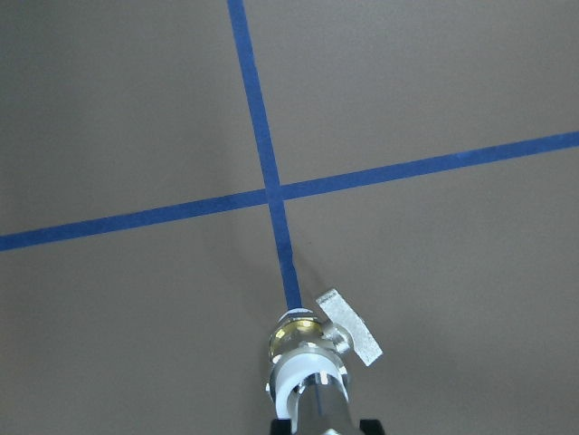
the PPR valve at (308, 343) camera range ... 0.207 meters.
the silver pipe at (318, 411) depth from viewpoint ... 0.152 meters.
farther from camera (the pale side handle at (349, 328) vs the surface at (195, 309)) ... The surface at (195, 309).
